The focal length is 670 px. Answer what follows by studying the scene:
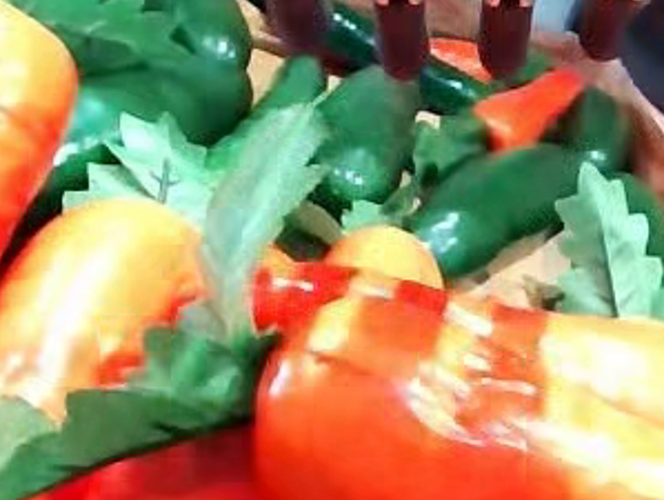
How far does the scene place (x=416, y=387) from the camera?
10.8 centimetres

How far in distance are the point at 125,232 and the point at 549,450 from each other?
0.104m

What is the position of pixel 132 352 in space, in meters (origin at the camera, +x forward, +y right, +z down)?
(0.146, -0.038, 0.020)

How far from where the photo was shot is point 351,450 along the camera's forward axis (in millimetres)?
107

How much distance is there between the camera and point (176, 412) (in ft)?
0.392

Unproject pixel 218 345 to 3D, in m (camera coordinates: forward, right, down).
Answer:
(0.123, -0.019, 0.016)

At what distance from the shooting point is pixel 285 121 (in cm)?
14.2

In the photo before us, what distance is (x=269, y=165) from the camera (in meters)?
0.141

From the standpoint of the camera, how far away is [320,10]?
0.537 feet

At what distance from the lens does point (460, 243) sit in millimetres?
217

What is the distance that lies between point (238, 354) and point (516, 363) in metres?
0.048

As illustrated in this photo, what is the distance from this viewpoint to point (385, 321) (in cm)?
11.6

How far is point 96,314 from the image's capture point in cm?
14.9

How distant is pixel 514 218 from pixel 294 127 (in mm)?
113

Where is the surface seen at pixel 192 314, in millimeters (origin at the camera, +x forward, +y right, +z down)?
(140, -26, 12)

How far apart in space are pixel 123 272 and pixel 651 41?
12.4 cm
